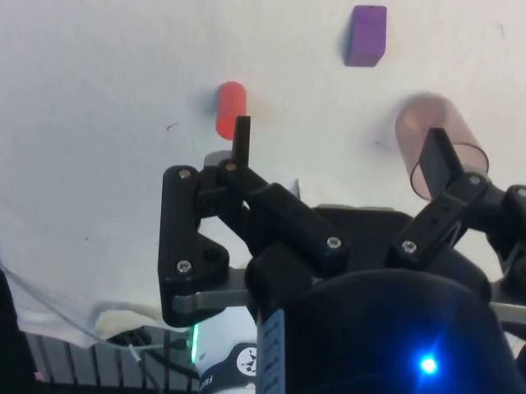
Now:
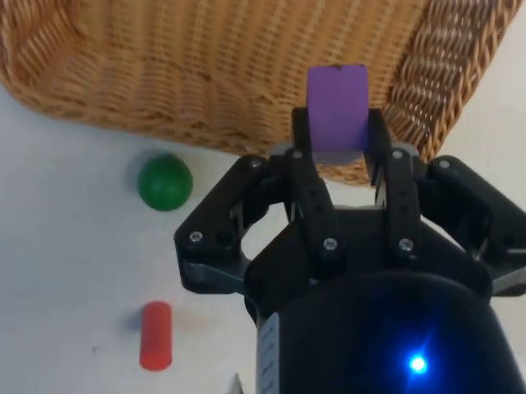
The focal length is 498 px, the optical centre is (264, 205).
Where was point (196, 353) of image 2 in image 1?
[262, 151]
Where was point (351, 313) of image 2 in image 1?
on the gripper
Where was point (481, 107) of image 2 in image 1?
out of view
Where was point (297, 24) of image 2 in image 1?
out of view
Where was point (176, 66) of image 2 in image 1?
out of view
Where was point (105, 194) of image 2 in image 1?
out of view
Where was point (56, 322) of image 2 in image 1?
[137, 92]
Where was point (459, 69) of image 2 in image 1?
out of view
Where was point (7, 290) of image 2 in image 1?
[96, 47]
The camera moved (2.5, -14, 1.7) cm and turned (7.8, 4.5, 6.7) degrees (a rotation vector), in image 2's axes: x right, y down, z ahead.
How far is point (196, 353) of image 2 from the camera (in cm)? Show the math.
Same point in image 1: (262, 151)
Lens distortion: small
With the camera's turn undone = (262, 151) rotated by (-7.8, -4.5, -6.7) degrees = (221, 222)
Disparity in y = 222 - 353 = -131 px
Pixels from centre = 222 - 205 = 17 px
Depth = (focal length × move down - pixels from centre × move ahead) / disparity = (498 × (-14) - 17 × 1.7) / (-131) = (-6972 - 28.9) / (-131) = -7000.9 / (-131) = 53.4 cm
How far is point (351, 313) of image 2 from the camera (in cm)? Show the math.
Same point in image 1: it moves with the camera, so can't triangulate
Estimated depth ≈ 11.3 cm
